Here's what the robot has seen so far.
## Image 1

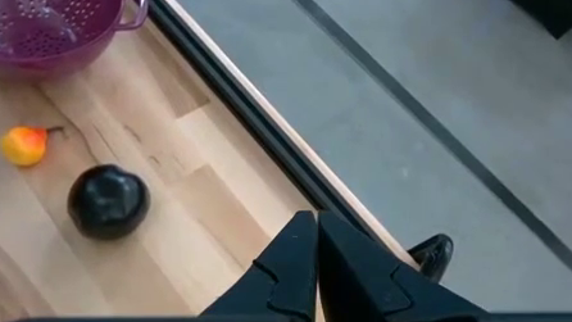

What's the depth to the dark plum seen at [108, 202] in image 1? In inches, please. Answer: approximately 11.8 inches
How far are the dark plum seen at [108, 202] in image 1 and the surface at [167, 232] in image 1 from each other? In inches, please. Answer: approximately 2.4 inches
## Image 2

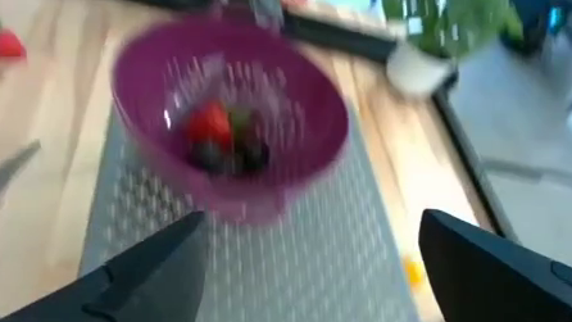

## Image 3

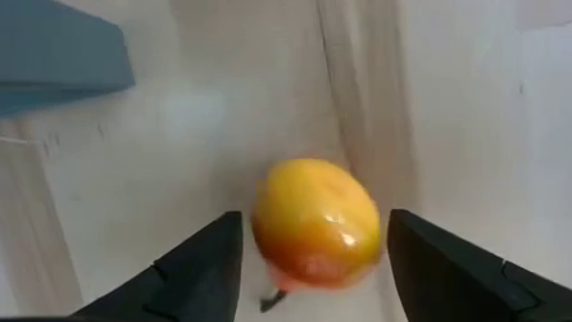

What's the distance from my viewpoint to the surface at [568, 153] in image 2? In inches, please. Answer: approximately 102.1 inches
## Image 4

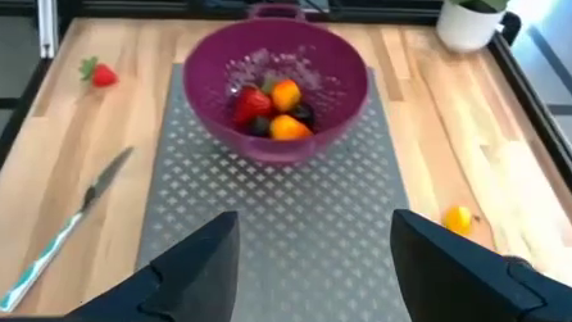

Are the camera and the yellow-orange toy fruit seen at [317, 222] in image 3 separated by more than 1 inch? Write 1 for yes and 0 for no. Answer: 1
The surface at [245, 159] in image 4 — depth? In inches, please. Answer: approximately 14.6 inches
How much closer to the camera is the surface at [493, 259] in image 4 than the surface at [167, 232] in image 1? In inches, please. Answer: 10.5 inches
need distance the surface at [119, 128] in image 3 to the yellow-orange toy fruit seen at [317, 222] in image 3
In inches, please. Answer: approximately 2.3 inches
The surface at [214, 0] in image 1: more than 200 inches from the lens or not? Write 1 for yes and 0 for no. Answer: 0
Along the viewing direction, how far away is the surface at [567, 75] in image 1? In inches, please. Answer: approximately 83.4 inches
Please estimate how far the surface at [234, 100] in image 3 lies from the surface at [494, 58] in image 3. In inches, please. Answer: approximately 2.7 inches
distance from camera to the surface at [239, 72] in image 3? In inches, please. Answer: approximately 4.3 inches
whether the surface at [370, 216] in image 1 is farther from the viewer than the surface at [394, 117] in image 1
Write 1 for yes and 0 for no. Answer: 0
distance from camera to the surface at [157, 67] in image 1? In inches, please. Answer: approximately 16.6 inches
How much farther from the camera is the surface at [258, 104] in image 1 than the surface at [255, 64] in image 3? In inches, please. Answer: 12.2 inches
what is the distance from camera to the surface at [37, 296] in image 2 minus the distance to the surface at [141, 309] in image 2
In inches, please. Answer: approximately 10.5 inches
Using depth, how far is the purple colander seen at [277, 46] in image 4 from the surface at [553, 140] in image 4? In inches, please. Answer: approximately 17.1 inches
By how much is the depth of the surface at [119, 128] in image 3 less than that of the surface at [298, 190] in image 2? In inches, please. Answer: 4.7 inches
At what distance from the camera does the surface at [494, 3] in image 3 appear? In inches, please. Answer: approximately 4.2 inches
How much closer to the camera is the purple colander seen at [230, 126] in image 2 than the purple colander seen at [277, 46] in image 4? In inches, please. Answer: 3.6 inches
